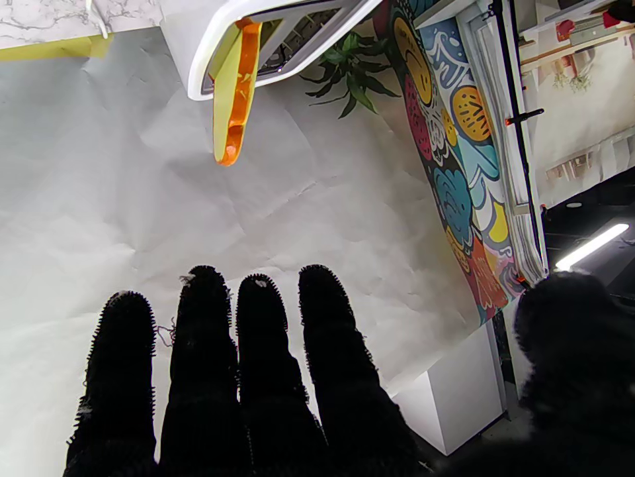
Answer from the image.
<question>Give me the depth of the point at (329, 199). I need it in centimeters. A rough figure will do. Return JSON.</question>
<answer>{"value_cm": 98}</answer>
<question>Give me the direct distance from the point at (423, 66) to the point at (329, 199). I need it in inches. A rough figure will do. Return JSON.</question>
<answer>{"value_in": 23}</answer>
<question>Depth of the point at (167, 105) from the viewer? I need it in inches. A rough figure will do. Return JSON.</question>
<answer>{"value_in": 34}</answer>
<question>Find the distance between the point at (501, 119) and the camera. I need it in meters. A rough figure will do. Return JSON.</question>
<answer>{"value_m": 1.28}</answer>
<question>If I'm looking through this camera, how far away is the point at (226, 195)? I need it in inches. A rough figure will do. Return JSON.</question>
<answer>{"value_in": 35}</answer>
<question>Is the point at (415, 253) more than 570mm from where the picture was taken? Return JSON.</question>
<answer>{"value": true}</answer>
